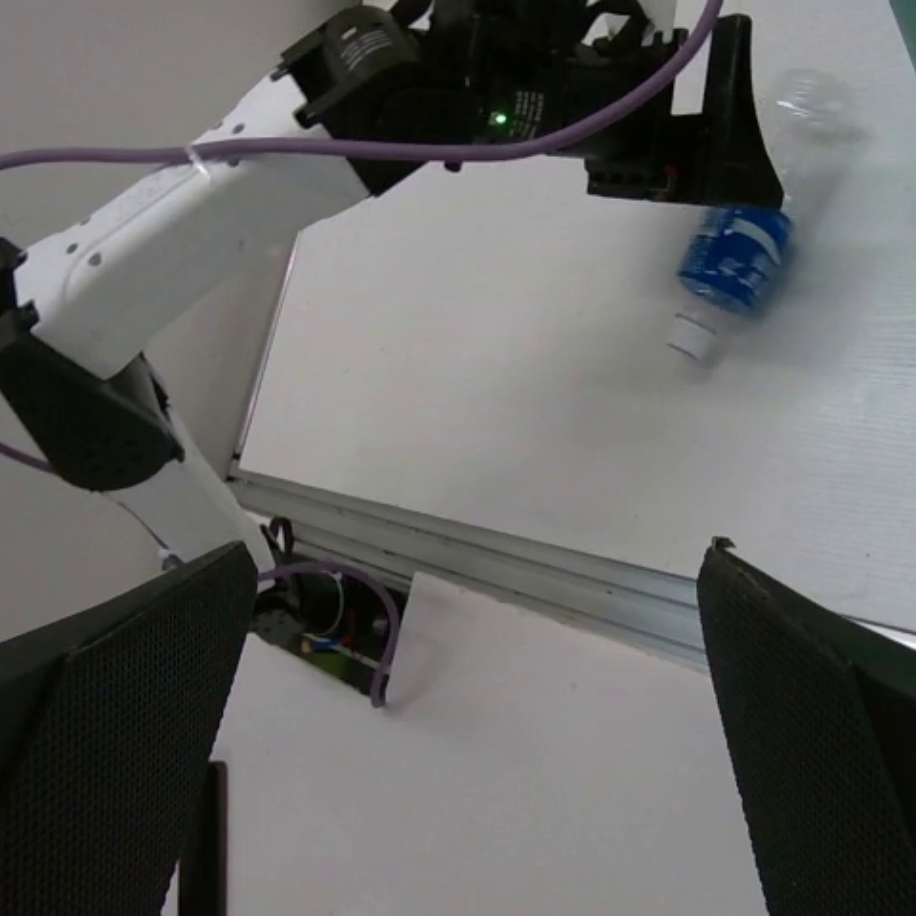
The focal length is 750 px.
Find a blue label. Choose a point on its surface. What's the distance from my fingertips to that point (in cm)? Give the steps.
Where the fingertips would meet: at (474, 552), depth ≈ 14.9 cm
Blue label: at (737, 252), depth ≈ 51.8 cm
Ahead = object depth - fingertip depth = 51.8 - 14.9 = 36.9 cm
Right of the fingertips ≈ 16.7 cm
Down from the fingertips ≈ -16.7 cm
Straight-line distance = sqrt(ahead^2 + right^2 + down^2) = sqrt(36.9^2 + 16.7^2 + (-16.7)^2) = 43.8 cm
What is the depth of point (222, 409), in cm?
98.4
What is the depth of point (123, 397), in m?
0.42
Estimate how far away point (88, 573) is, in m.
0.89
